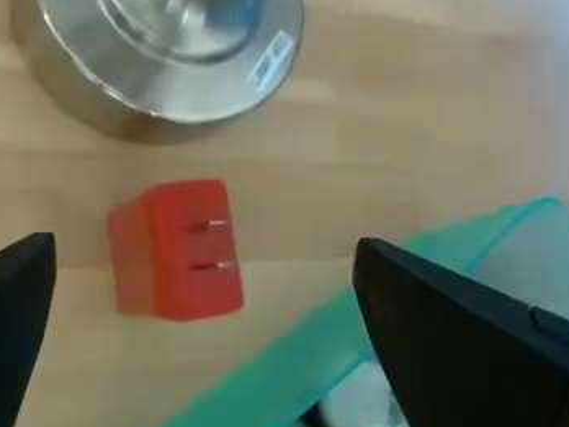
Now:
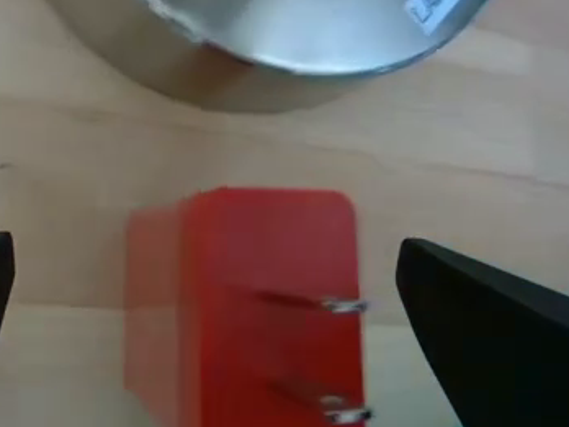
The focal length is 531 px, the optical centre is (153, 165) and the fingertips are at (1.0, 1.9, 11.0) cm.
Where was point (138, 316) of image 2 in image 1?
[121, 265]
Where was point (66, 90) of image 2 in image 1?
[60, 142]
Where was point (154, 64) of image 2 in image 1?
[111, 123]
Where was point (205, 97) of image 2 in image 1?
[145, 138]
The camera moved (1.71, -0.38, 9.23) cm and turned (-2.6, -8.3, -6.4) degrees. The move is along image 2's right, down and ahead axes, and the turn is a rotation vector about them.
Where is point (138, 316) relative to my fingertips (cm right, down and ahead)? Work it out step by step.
Same point in image 1: (121, 265)
Lens distortion: small
With the camera's turn undone = (121, 265) rotated by (2.6, 8.3, 6.4) degrees = (188, 240)
Disparity in y = 240 - 316 = -76 px
Pixels from centre = 240 - 165 = 75 px
Depth = (focal length × move down - pixels from centre × move ahead) / disparity = (531 × (-0.38) - 75 × 9.23) / (-76) = (-201.78 - 692.25) / (-76) = -894.03 / (-76) = 11.8 cm
Right of the camera = (x - centre x) × depth / focal length = (138 - 153) × 11.8 / 531 = -0.3 cm
Down from the camera = (y - centre y) × depth / focal length = (316 - 165) × 11.8 / 531 = 3.4 cm
Offset = (right, down, depth) - fingertips = (-0.3, 3.4, 11.8) - (1.0, 1.9, 11.0) = (-1.3, 1.5, 0.8) cm
Between the fingers? maybe
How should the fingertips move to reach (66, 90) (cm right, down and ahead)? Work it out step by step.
Same point in image 1: (60, 142)
Lens distortion: small
With the camera's turn undone = (60, 142) rotated by (2.6, 8.3, 6.4) degrees = (142, 112)
Disparity in x = 142 - 66 = 76 px
Pixels from centre = 142 - 153 = -11 px
Depth = (focal length × move right - pixels from centre × move ahead) / disparity = (531 × 1.71 - (-11) × 9.23) / 76 = (908.01 - (-101.53)) / 76 = 1009.54 / 76 = 13.3 cm
Right of the camera = (x - centre x) × depth / focal length = (66 - 153) × 13.3 / 531 = -2.2 cm
Down from the camera = (y - centre y) × depth / focal length = (90 - 165) × 13.3 / 531 = -1.9 cm
Offset = (right, down, depth) - fingertips = (-2.2, -1.9, 13.3) - (1.0, 1.9, 11.0) = (-3.2, -3.8, 2.3) cm
Between the fingers? no
